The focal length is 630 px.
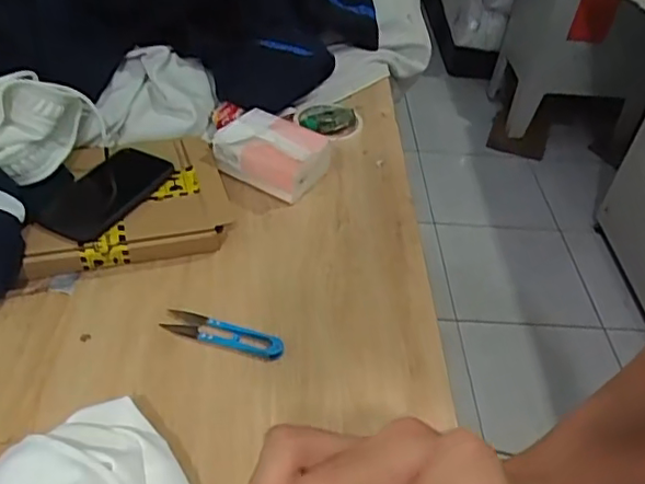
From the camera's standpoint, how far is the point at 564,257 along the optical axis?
1.956 metres

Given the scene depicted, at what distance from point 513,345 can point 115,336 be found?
1.346 m

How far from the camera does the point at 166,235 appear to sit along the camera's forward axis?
0.659 m

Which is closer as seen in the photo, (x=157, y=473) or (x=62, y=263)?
(x=157, y=473)

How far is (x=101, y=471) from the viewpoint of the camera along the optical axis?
40.4 cm

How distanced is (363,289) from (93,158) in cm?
36.6

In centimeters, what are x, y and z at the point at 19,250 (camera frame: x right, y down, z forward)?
(-30.1, 0.8, 61.6)

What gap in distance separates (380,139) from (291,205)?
0.643 feet

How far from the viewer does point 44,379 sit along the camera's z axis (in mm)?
553

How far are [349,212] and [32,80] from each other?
14.62 inches

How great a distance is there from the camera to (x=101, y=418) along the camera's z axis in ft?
1.533

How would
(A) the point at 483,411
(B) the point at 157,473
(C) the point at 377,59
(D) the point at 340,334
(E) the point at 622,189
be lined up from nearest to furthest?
(B) the point at 157,473
(D) the point at 340,334
(C) the point at 377,59
(A) the point at 483,411
(E) the point at 622,189

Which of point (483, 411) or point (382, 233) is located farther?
point (483, 411)

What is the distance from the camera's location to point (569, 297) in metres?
1.836

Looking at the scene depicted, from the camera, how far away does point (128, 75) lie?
0.785m

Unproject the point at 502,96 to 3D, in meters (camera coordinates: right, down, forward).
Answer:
(0.717, -0.581, 2.558)

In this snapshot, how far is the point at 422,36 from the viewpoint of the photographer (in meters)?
1.138

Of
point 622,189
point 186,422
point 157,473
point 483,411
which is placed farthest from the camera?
point 622,189

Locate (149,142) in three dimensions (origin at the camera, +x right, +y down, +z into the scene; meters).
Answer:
(-0.213, -0.122, 0.769)

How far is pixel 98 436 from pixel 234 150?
398 mm

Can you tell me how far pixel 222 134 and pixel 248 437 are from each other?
0.382m

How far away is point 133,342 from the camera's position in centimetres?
59.3

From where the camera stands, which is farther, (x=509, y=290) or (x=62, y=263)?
(x=509, y=290)
